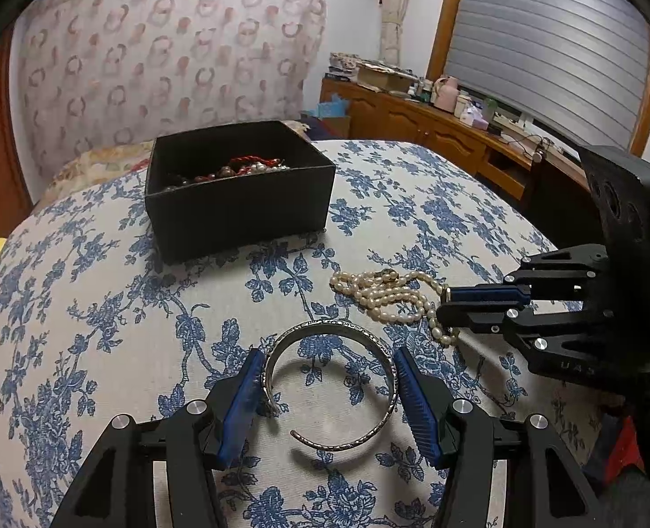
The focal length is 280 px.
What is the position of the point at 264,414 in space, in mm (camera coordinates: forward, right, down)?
(114, -29, 70)

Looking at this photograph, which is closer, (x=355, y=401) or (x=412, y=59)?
(x=355, y=401)

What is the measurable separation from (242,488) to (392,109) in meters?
1.825

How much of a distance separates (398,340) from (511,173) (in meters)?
1.324

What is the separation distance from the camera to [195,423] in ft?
0.215

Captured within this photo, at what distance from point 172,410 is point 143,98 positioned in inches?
82.39

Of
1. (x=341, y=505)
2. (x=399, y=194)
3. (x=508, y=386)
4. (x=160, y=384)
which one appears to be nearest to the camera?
(x=341, y=505)

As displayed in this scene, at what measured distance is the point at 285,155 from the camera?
0.842 feet

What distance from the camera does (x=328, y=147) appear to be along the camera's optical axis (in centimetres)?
36.6

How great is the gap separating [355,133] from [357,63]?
55.5 centimetres

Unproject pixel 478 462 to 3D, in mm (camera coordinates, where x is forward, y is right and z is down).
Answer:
(47, 39, 49)

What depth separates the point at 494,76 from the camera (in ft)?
3.992

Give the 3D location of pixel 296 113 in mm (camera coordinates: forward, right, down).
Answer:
(2001, -239, -1237)

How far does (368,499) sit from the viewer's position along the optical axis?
8.8cm

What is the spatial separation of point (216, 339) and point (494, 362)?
0.175 meters

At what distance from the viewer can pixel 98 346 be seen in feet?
0.387

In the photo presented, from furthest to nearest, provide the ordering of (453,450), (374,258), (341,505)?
(374,258)
(341,505)
(453,450)

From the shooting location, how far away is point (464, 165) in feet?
3.984

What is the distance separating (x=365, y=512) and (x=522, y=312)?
0.130m

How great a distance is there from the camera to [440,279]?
200mm

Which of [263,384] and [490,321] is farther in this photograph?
[490,321]

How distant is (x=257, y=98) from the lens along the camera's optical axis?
1.791 meters

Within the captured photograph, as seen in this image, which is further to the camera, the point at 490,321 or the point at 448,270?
the point at 448,270
